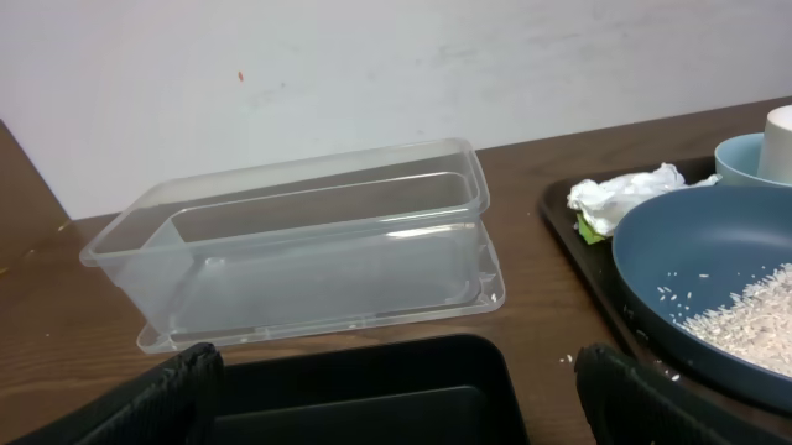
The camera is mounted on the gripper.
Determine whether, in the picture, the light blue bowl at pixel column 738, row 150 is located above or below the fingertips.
In the picture, the light blue bowl at pixel column 738, row 150 is above the fingertips.

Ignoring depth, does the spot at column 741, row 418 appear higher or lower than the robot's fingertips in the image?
The spot at column 741, row 418 is lower in the image.

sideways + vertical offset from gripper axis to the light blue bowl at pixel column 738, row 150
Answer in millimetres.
It's 325mm right and 33mm down.

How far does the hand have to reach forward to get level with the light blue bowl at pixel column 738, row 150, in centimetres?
Roughly 30.3cm ahead of the tips.

